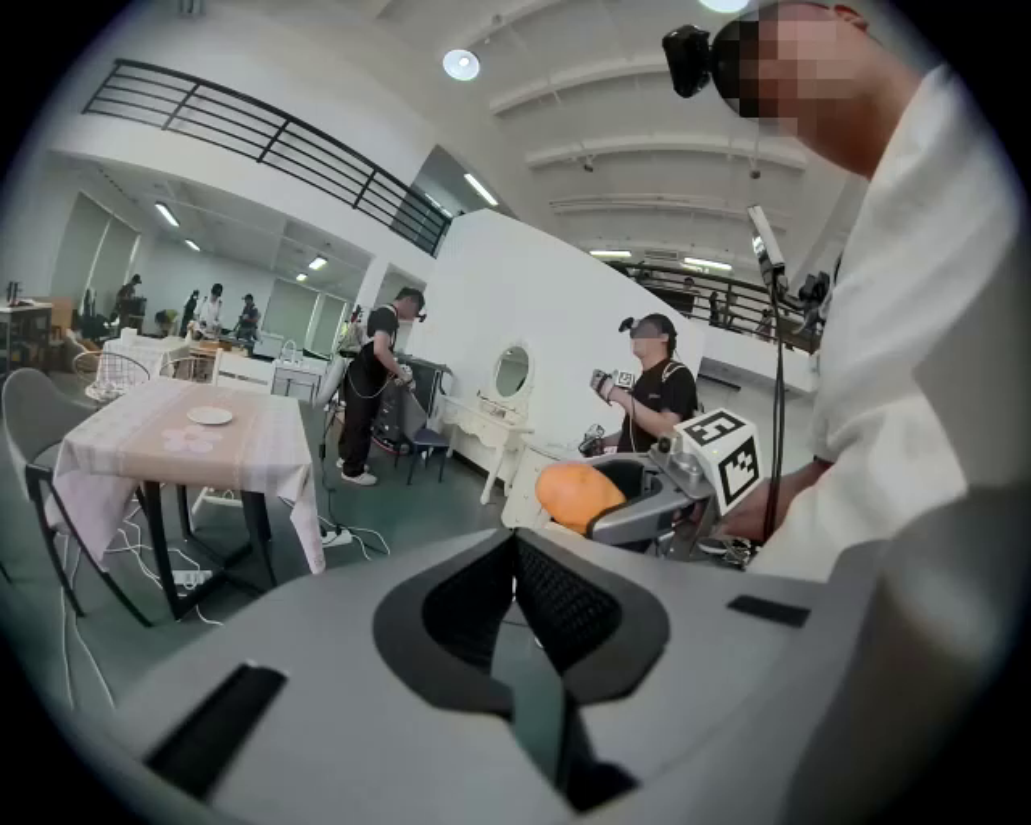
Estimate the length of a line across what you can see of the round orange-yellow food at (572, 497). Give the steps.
Real size ≈ 5.7 cm
Endpoints: (552, 517), (598, 472)
Size in the image = √((598 − 552)² + (517 − 472)²) = 64 px
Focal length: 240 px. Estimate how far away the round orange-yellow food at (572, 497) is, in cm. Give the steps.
Depth = focal length × real size ÷ size in the image = 240 × 5.7 ÷ 64 = 21.4 cm
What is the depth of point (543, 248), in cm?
264.0
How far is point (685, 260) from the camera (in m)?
4.686
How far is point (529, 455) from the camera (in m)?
1.892
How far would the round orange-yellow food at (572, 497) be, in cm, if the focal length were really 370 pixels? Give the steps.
Depth = focal length × real size ÷ size in the image = 370 × 5.7 ÷ 64 = 33.0 cm
